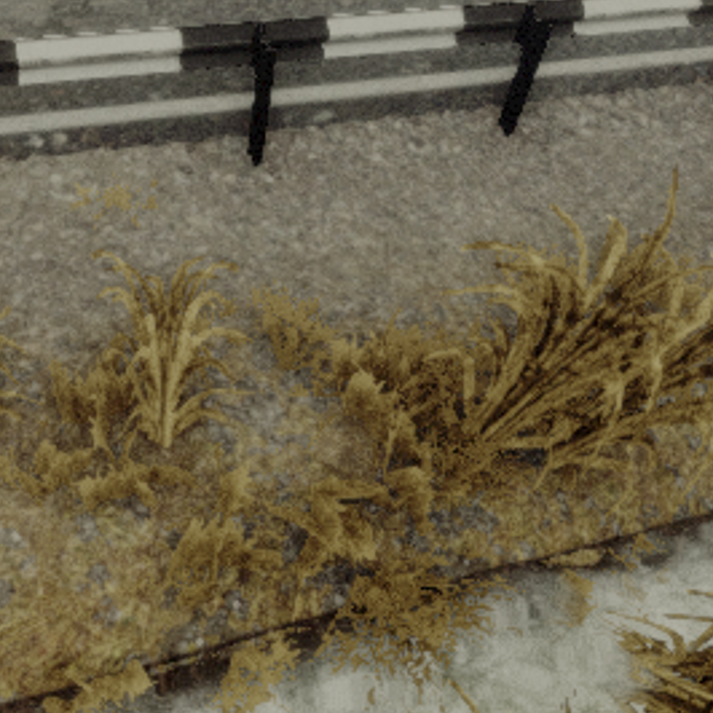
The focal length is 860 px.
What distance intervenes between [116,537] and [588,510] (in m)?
2.37

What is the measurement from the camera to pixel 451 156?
6.29m

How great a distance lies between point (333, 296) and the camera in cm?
514

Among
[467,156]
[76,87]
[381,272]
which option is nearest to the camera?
[381,272]

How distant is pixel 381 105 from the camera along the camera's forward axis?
640cm

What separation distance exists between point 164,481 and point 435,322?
6.29 feet

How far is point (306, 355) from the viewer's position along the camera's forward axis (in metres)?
4.80

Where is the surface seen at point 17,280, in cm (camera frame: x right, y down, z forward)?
(-199, -45, 474)

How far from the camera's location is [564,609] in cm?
448

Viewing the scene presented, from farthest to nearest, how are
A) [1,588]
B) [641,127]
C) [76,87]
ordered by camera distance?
1. [641,127]
2. [76,87]
3. [1,588]

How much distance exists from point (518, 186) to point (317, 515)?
3143 millimetres

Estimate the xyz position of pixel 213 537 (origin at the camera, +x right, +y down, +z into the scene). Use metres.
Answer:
(-0.64, 0.76, 3.71)

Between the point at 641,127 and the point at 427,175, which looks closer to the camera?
the point at 427,175

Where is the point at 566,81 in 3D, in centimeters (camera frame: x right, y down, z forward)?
(163, -223, 703)

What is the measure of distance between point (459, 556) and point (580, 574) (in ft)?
2.16

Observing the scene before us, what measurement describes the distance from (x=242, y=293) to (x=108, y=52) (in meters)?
1.72

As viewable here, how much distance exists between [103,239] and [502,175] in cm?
288

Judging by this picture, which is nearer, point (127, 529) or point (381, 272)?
point (127, 529)

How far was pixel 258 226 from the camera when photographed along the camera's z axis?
542cm

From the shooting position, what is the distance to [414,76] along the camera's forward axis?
6634 millimetres

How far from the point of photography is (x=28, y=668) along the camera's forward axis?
3.58 m

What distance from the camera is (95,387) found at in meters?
4.02

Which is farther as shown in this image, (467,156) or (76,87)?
(467,156)
